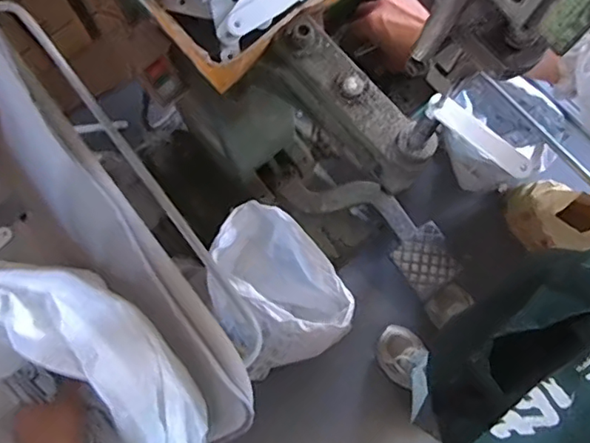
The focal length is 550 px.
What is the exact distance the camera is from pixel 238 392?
0.511 meters

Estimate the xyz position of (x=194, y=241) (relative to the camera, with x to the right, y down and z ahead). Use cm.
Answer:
(-13.8, 2.8, 75.5)

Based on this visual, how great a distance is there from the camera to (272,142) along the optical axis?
1064 mm

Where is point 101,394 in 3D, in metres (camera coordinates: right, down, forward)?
(-0.158, 0.141, 0.451)

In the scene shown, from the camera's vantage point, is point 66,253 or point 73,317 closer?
point 73,317

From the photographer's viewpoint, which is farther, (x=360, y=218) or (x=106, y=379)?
(x=360, y=218)

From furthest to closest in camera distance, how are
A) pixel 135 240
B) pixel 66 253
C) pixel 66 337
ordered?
pixel 66 253, pixel 135 240, pixel 66 337

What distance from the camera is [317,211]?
4.125 feet

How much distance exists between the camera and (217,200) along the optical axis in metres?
1.341

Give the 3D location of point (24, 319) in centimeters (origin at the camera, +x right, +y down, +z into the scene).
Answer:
(-21.7, 7.9, 44.6)

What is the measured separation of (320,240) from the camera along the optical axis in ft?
4.311

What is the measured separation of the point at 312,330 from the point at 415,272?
1.091 ft

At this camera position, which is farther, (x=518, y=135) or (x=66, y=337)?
(x=518, y=135)

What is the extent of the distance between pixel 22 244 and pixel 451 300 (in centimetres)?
96.3

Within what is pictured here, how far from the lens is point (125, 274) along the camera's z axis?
56.1 cm

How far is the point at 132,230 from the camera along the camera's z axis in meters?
0.527

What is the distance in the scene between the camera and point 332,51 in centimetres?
49.5

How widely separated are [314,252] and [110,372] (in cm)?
73.5

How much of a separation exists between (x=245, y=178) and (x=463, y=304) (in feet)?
2.006

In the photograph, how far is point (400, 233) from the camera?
126.9 cm

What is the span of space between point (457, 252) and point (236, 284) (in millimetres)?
589

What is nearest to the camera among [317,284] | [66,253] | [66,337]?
[66,337]

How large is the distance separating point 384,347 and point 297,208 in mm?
389
